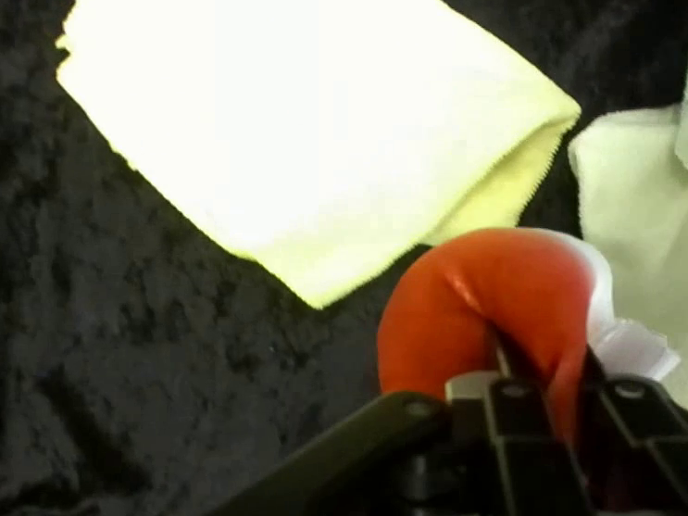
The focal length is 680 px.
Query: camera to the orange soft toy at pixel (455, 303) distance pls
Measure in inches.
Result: about 6.3 in
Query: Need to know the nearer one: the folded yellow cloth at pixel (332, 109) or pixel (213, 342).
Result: the folded yellow cloth at pixel (332, 109)
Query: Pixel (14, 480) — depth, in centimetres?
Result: about 34.1 cm
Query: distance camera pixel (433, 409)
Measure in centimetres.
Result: about 11.9 cm
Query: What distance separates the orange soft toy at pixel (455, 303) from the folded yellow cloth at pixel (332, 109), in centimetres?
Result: about 13.2 cm
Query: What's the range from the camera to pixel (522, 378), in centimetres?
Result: about 13.5 cm
